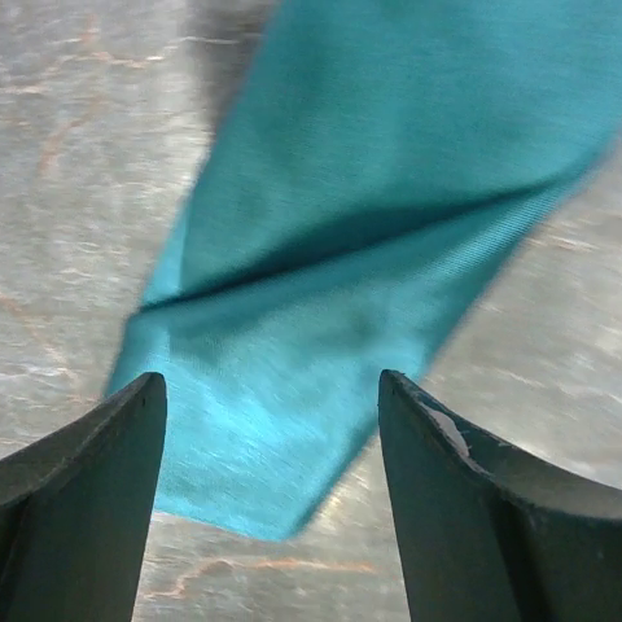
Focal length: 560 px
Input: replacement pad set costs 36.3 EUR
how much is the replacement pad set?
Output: The replacement pad set costs 36.3 EUR.
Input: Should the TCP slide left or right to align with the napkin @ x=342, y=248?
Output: The answer is right.
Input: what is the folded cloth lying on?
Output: a mottled, stone-like surface
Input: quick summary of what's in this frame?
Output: A wrinkled piece of teal fabric lies on a mottled grey surface, with two dark gripper fingers at the bottom of the view.
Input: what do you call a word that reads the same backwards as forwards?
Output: It's called a palindrome.
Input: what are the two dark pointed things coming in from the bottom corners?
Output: They look like the fingers of the gripper.
